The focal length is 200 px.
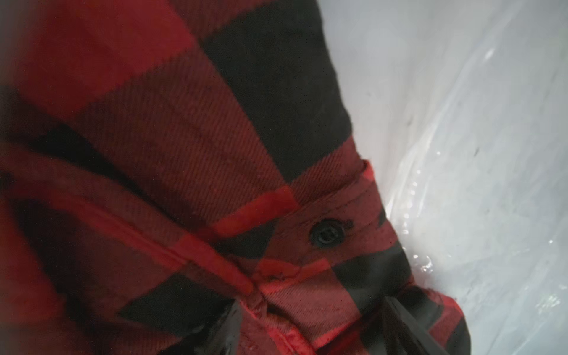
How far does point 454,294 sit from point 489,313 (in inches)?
2.79

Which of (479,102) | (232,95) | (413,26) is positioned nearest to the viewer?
(232,95)

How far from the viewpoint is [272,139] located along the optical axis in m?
0.066

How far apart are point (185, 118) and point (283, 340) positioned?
0.340ft

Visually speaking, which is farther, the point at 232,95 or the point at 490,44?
the point at 490,44

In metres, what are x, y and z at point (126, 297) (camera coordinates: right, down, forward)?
(-0.054, 0.036, 0.066)

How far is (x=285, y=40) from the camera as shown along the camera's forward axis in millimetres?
59

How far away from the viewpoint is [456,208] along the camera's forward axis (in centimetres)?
12.6

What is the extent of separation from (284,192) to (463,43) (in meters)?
0.103

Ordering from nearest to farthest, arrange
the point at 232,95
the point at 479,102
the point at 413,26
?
1. the point at 232,95
2. the point at 413,26
3. the point at 479,102

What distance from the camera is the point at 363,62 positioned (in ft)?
0.267

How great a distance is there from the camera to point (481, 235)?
14.3cm

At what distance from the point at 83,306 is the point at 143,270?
0.072ft

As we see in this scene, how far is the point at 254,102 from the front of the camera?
0.209ft

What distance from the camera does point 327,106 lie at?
0.239 ft

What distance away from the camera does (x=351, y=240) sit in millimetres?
92

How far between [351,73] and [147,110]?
75 mm

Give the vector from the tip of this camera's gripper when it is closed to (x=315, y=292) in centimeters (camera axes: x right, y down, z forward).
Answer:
(1.2, 0.0, 0.1)

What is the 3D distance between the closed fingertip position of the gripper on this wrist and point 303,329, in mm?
22

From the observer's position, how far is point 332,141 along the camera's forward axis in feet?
0.247

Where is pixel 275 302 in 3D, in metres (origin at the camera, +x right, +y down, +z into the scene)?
(-0.007, 0.050, 0.088)

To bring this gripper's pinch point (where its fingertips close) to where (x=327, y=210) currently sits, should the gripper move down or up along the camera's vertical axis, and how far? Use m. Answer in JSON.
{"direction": "up", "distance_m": 0.039}

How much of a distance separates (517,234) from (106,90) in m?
0.257

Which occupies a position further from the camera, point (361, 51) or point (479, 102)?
point (479, 102)

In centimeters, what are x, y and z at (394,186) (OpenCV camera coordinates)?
(5.7, 0.3, 10.9)

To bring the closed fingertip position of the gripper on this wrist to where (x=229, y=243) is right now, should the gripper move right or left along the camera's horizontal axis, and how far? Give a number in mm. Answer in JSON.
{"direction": "left", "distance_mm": 24}

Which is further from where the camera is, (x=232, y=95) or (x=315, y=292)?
(x=315, y=292)
